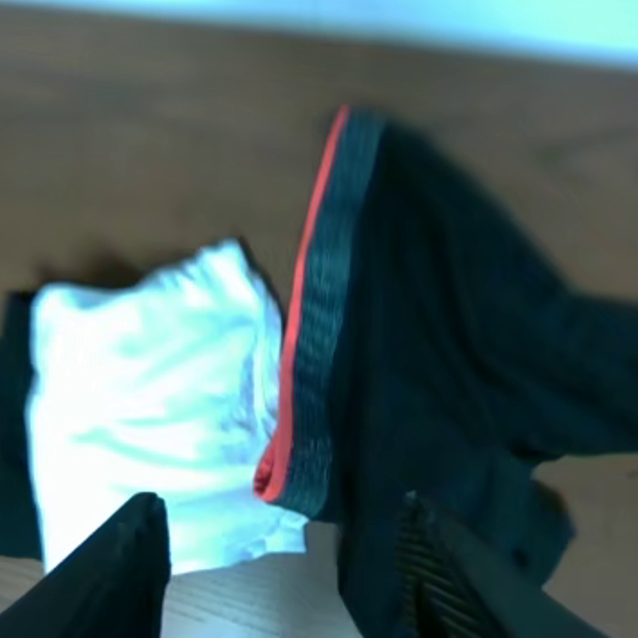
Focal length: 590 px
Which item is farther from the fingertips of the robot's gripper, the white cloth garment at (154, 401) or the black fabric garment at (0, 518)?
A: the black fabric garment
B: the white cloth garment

A

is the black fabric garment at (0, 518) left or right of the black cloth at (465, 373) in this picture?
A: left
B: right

A

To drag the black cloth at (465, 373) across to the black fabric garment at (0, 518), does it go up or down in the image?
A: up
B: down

B

